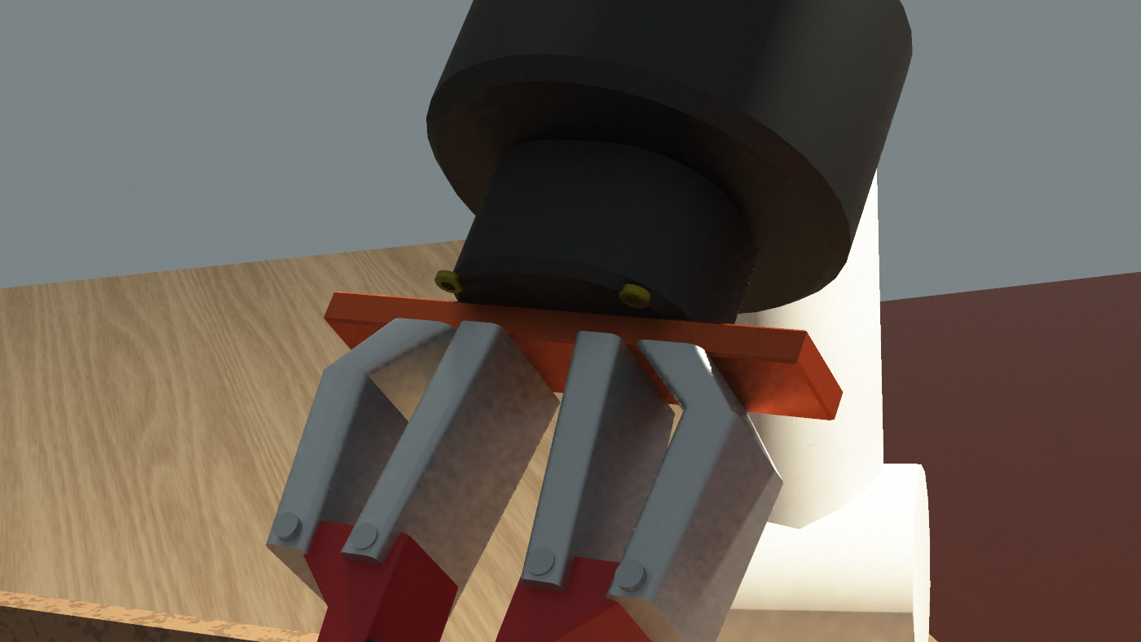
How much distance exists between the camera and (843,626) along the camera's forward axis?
0.774 meters

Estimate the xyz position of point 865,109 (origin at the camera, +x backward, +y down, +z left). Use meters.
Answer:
(-0.398, -0.035, -0.048)

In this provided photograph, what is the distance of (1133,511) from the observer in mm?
3976

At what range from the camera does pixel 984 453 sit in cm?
433.4

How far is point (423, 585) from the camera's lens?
0.382 metres

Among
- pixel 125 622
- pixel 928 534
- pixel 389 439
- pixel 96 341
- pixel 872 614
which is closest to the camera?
pixel 389 439

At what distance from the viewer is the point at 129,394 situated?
164.0cm

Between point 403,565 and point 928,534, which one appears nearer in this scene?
point 403,565

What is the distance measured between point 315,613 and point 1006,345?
399.3cm

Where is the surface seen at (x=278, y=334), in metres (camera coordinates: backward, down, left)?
(-1.784, 0.010, 0.214)

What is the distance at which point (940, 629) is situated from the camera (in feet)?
11.528

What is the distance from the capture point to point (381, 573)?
0.374m

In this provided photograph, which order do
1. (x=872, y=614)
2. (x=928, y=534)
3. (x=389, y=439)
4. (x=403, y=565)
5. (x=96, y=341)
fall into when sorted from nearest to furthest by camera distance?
1. (x=403, y=565)
2. (x=389, y=439)
3. (x=872, y=614)
4. (x=928, y=534)
5. (x=96, y=341)

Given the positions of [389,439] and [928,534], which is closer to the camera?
[389,439]

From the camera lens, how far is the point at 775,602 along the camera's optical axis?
77.6cm

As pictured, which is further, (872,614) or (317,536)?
(872,614)

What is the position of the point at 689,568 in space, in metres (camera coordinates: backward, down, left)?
(-0.358, 0.036, -0.018)

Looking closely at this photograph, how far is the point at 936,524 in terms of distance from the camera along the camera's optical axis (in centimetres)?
397.0

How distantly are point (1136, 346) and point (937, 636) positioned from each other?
5.512 ft

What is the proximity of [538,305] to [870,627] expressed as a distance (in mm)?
406

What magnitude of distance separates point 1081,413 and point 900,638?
12.684 ft
